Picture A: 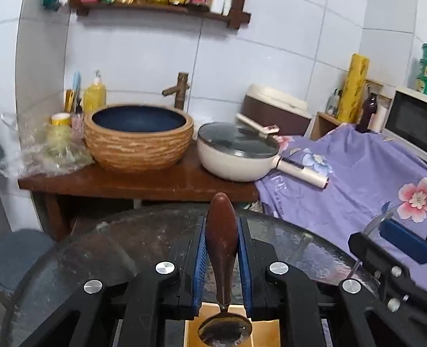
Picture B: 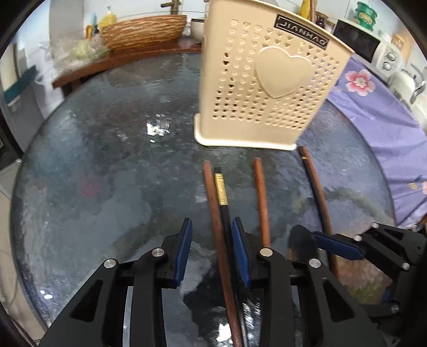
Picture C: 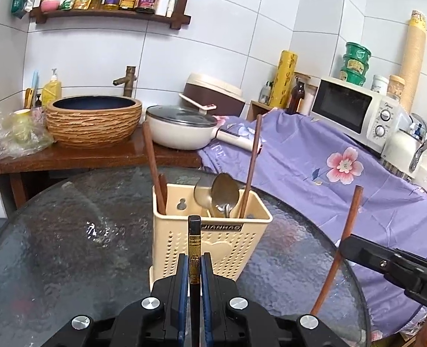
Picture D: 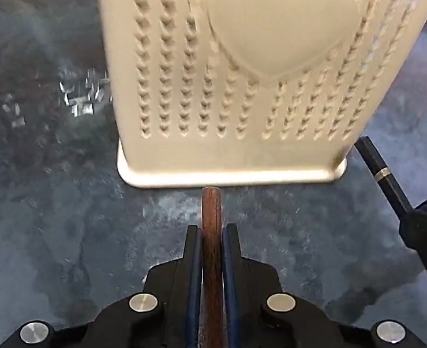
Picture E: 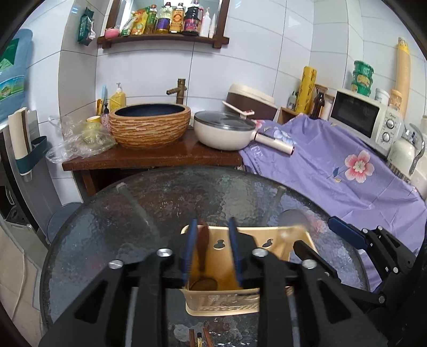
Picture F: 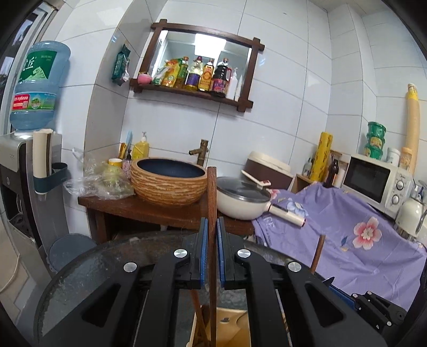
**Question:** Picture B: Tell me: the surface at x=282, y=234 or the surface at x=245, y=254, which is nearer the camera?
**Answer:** surface at x=245, y=254

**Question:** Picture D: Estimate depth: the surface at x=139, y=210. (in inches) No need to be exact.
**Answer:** 7

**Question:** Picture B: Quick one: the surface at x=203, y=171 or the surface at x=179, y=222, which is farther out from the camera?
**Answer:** surface at x=203, y=171

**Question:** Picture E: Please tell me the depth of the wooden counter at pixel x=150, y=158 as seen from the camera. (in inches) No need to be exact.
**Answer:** 23

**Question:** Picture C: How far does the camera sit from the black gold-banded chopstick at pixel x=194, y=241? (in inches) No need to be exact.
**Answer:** 4

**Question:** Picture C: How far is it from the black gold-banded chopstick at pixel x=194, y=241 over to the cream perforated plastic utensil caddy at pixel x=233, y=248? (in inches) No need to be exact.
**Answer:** 7

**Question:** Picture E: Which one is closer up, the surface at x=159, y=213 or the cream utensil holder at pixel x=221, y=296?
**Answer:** cream utensil holder at pixel x=221, y=296

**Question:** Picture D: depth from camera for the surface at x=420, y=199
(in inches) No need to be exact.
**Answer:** 8

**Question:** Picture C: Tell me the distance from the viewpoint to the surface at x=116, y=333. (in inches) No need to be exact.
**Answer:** 2

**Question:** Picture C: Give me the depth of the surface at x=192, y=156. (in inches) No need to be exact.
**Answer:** 33

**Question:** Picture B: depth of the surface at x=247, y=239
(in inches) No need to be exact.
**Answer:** 4

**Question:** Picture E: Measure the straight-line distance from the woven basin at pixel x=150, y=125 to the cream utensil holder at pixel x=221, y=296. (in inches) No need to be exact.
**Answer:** 23

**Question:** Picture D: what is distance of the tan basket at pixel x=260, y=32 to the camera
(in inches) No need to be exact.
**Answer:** 5

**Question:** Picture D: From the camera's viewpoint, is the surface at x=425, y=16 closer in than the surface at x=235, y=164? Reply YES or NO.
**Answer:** YES

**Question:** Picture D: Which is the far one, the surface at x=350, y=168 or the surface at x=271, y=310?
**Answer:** surface at x=350, y=168

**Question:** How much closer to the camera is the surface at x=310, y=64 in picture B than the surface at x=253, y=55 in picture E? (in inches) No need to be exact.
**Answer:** 28

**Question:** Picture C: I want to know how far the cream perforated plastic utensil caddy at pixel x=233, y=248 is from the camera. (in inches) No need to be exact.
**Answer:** 11

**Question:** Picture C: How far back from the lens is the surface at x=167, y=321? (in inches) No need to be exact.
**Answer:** 3

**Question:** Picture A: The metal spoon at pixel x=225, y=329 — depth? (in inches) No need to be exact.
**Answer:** 4

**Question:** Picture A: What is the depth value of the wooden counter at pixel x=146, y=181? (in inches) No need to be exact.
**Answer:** 27

